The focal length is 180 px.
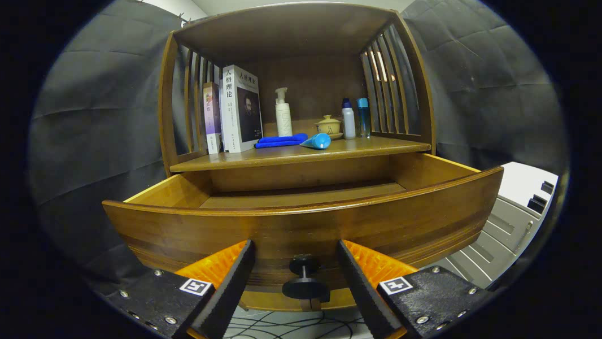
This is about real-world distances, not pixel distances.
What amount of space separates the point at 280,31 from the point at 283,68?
8.73 inches

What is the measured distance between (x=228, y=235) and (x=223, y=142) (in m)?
0.41

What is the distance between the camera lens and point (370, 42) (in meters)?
0.42

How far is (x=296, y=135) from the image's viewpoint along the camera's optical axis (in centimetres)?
59.9

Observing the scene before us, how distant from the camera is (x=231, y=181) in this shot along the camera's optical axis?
0.46 meters

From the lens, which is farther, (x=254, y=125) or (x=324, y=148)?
(x=254, y=125)

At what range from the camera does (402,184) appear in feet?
1.30

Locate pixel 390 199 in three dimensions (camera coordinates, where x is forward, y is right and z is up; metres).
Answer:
(0.137, 0.073, -0.028)

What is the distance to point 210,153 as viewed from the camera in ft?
1.59

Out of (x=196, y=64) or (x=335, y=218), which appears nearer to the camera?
(x=335, y=218)

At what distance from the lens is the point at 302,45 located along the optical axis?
472 mm

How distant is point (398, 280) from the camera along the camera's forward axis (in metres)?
0.07

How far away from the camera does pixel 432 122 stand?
280mm

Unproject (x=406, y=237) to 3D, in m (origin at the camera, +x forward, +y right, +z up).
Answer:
(0.146, 0.102, -0.075)

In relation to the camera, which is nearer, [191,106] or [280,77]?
[191,106]

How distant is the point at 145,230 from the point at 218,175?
0.32 meters

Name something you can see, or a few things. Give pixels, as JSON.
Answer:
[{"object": "worktop", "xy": [301, 152]}]

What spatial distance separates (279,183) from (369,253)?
1.213 feet
